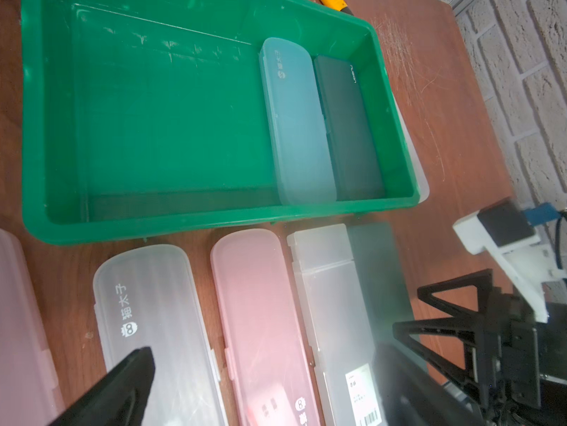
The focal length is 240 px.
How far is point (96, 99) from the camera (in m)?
0.223
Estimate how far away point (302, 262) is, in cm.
26.2
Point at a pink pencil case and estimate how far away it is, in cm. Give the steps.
Pixel: (269, 376)
Opposite edges: (225, 339), (298, 323)
Size in pixels = √((298 − 225)² + (339 − 323)²) = 75 px
Physical size ≈ 7.5 cm
Distance from the camera = focal length × physical size ÷ size in pixels = 240 × 7.5 ÷ 75 = 24.0 cm
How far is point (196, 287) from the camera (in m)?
0.227
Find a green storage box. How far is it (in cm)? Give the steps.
Pixel: (149, 157)
Opposite edges: (23, 122), (398, 120)
Size in pixels = √((398 − 23)² + (122 − 120)²) = 375 px
Physical size ≈ 36.7 cm
Distance from the camera = focal length × physical size ÷ size in pixels = 240 × 36.7 ÷ 375 = 23.5 cm
